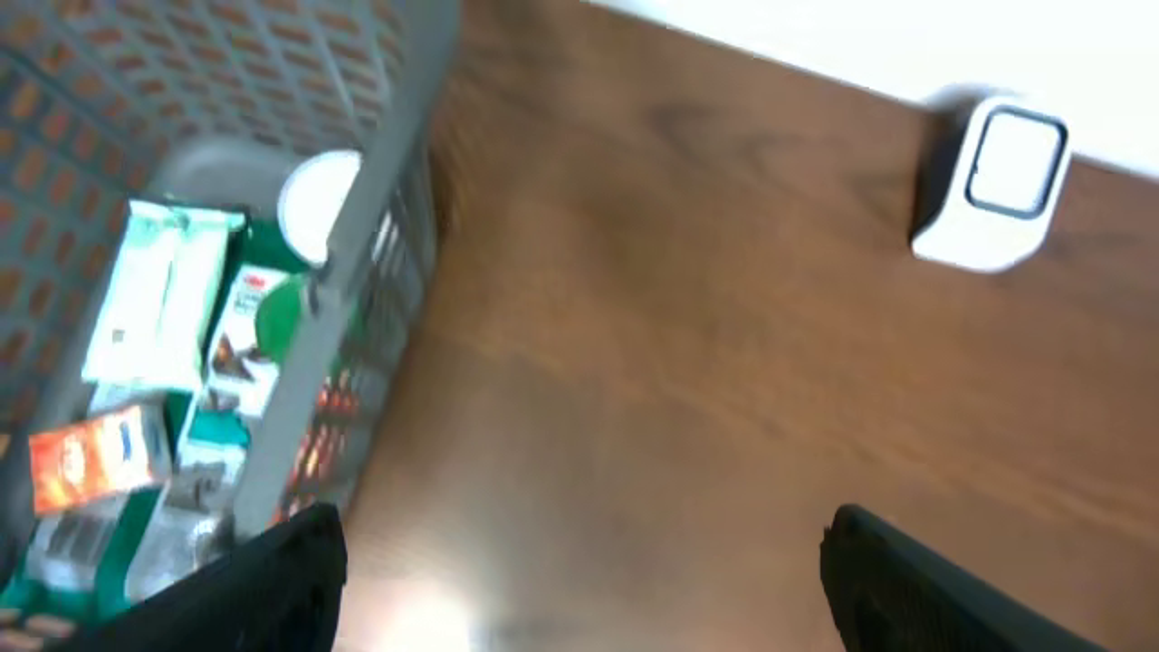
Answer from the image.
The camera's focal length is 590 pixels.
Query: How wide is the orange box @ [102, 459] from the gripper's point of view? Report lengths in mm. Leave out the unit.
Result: 51
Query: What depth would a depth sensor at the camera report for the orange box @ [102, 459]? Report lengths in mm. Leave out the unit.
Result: 382
